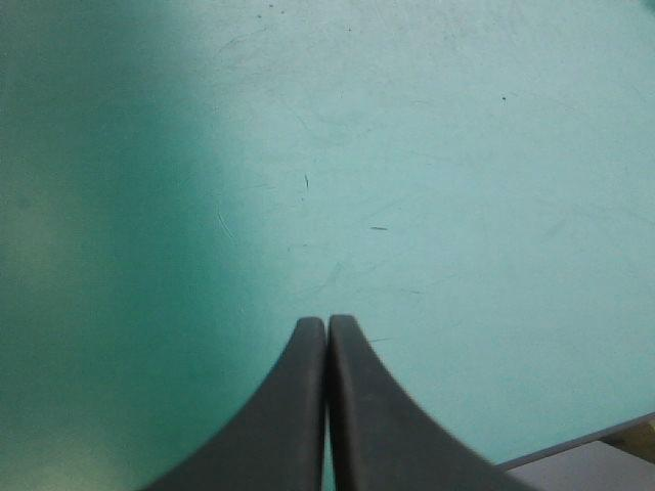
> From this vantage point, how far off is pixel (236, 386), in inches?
9.8 in
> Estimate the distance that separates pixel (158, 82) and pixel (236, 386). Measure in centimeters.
20.1 cm
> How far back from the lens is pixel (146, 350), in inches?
10.1 in
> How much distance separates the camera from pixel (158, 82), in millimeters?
332 mm
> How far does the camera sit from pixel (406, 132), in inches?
12.5 in
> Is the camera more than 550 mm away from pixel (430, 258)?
nope
